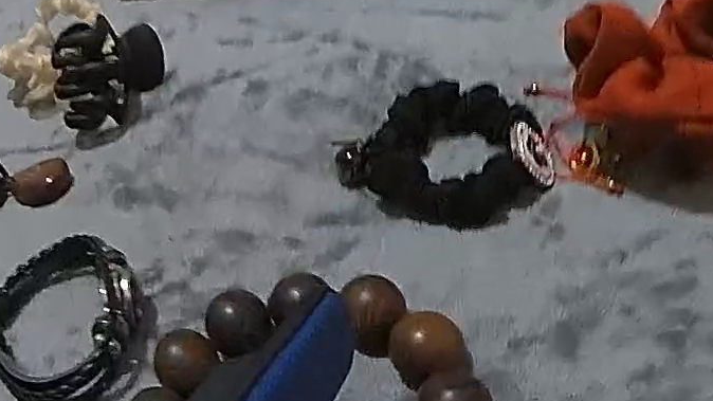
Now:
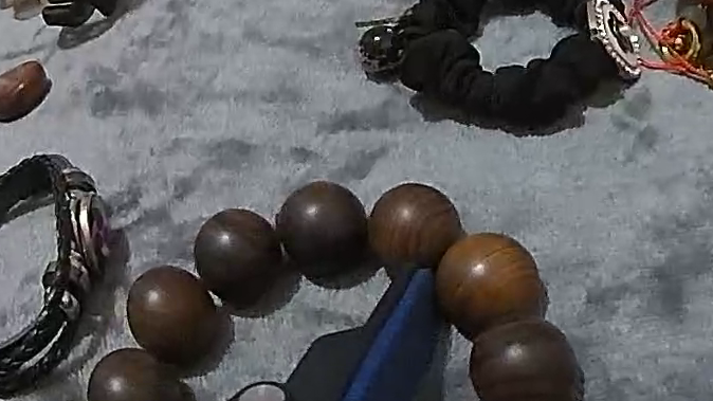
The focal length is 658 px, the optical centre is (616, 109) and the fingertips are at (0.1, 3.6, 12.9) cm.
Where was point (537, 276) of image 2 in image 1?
[463, 342]
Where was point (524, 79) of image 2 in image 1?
[462, 188]
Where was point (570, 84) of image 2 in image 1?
[498, 191]
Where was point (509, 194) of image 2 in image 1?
[451, 272]
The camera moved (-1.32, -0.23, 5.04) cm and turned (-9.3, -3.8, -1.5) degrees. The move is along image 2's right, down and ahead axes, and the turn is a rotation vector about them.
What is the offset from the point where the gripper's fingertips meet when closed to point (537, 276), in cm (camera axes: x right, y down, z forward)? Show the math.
Same point in image 1: (463, 342)
Lens distortion: too large to triangulate
Estimated depth ≈ 12.1 cm
Right of the camera = (x − centre x) × depth ÷ focal length = (537 − 616) × 12.1 ÷ 658 = -1.5 cm
Down from the camera = (y − centre y) × depth ÷ focal length = (276 − 109) × 12.1 ÷ 658 = 3.1 cm
From the fingertips = (right, down, depth) − fingertips = (-1.5, 3.1, 12.1) − (0.1, 3.6, 12.9) = (-1.6, -0.5, -0.8) cm
Would closing now pinch that exact spot? yes
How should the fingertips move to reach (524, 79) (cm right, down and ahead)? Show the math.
Same point in image 1: (462, 188)
Lens distortion: too large to triangulate
Estimated depth ≈ 16.0 cm
Right of the camera = (x − centre x) × depth ÷ focal length = (524 − 616) × 16.0 ÷ 658 = -2.2 cm
Down from the camera = (y − centre y) × depth ÷ focal length = (79 − 109) × 16.0 ÷ 658 = -0.7 cm
From the fingertips = (right, down, depth) − fingertips = (-2.2, -0.7, 16.0) − (0.1, 3.6, 12.9) = (-2.3, -4.3, 3.1) cm
Would closing now pinch that exact spot? no
